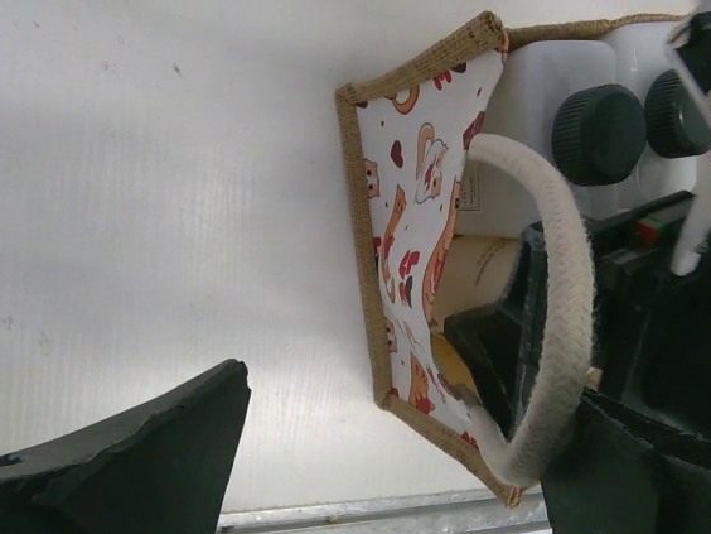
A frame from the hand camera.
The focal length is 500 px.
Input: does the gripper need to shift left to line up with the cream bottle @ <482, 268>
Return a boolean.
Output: false
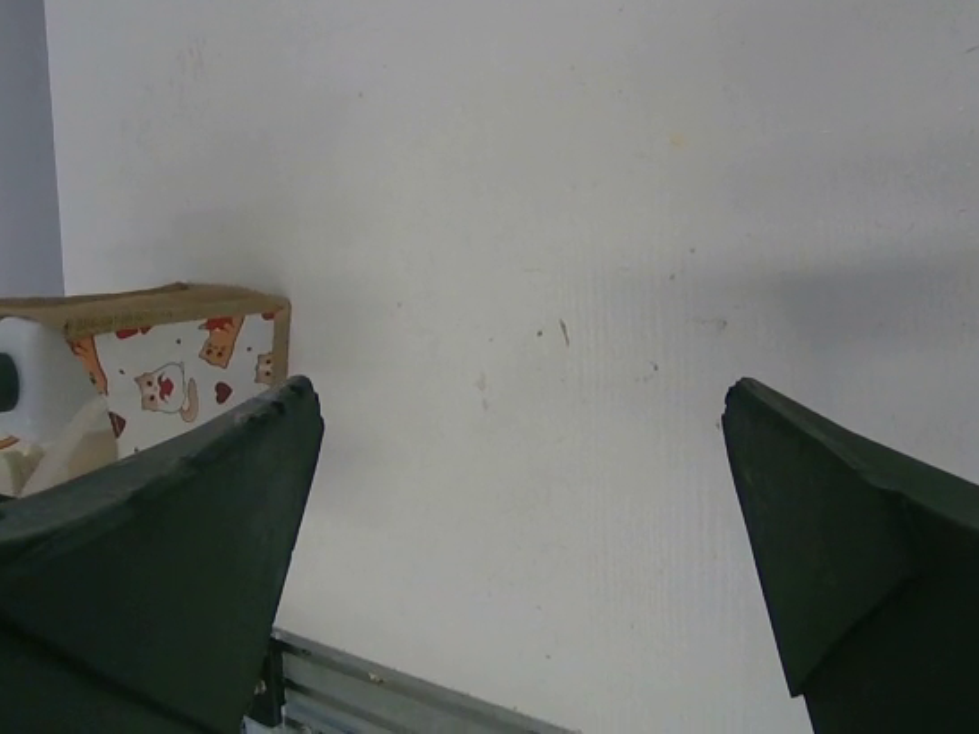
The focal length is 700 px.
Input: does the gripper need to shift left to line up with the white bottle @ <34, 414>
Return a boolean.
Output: true
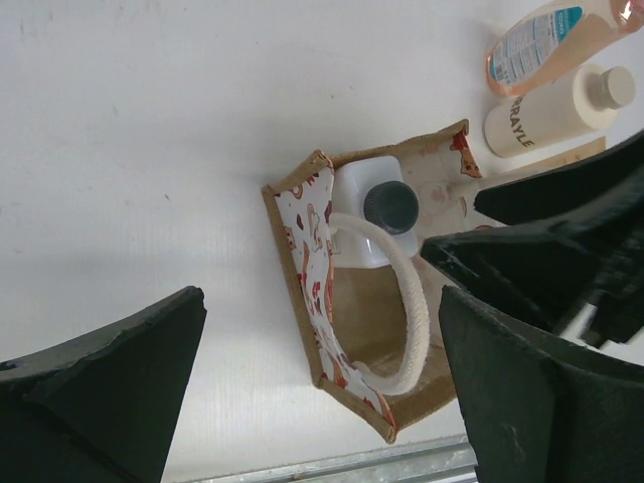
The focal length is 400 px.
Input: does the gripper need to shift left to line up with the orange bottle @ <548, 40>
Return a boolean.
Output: false
